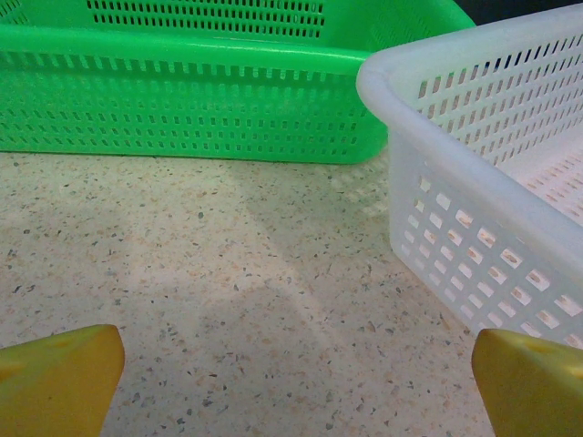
Are you pointing at the white basket at pixel (x=455, y=228) closely enough that the miss is under 3 cm?
Nope

Are you pointing at the green basket at pixel (x=183, y=101) closely enough that the miss is under 5 cm?
Nope

How far must you still advance to be level with the green basket at pixel (x=183, y=101) in cm?
Approx. 13.6 cm

